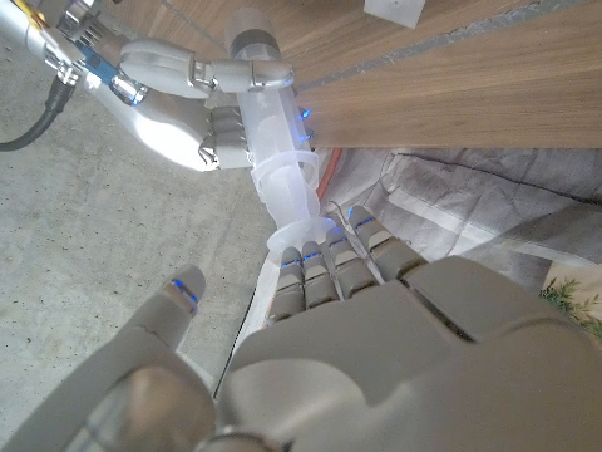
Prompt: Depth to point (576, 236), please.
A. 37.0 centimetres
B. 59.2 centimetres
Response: A. 37.0 centimetres

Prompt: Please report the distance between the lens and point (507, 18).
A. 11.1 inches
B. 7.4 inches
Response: A. 11.1 inches

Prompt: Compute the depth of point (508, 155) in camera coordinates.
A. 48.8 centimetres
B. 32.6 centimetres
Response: A. 48.8 centimetres

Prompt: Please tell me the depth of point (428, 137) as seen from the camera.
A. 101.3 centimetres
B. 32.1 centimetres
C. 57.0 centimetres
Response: C. 57.0 centimetres

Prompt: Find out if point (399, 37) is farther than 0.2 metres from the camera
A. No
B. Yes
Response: B. Yes

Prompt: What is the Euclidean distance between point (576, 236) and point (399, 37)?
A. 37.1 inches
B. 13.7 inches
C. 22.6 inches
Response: B. 13.7 inches

